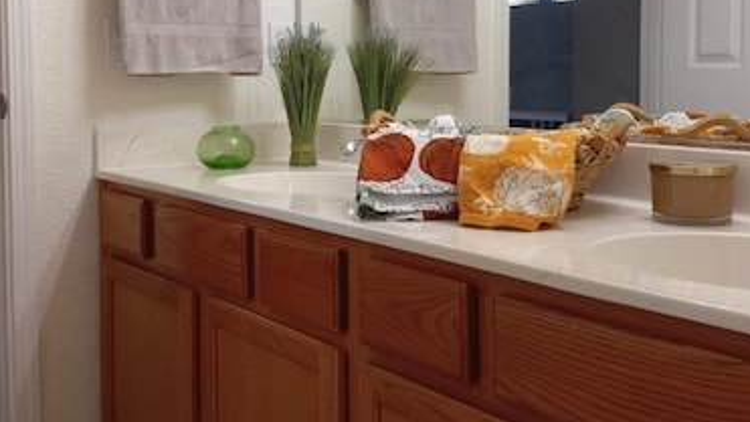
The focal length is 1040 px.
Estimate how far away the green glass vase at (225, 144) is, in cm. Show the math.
Edge pixels: (196, 148), (255, 148)
Physical size ≈ 13.4 cm
Size in the image = 255 - 196 = 59 px
Depth = focal length * physical size / size in the image = 1040 * 13.4 / 59 = 236.2 cm
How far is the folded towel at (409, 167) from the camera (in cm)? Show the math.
Edge pixels: (357, 167), (459, 167)
Physical size ≈ 15.4 cm
Size in the image = 459 - 357 = 102 px
Depth = focal length * physical size / size in the image = 1040 * 15.4 / 102 = 157.0 cm
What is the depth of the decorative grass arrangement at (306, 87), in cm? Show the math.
Edge pixels: (303, 27), (303, 167)
Physical size ≈ 32.9 cm
Size in the image = 167 - 27 = 140 px
Depth = focal length * physical size / size in the image = 1040 * 32.9 / 140 = 244.4 cm
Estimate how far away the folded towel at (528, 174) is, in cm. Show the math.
Edge pixels: (457, 180), (575, 180)
Physical size ≈ 16.8 cm
Size in the image = 575 - 457 = 118 px
Depth = focal length * physical size / size in the image = 1040 * 16.8 / 118 = 148.1 cm
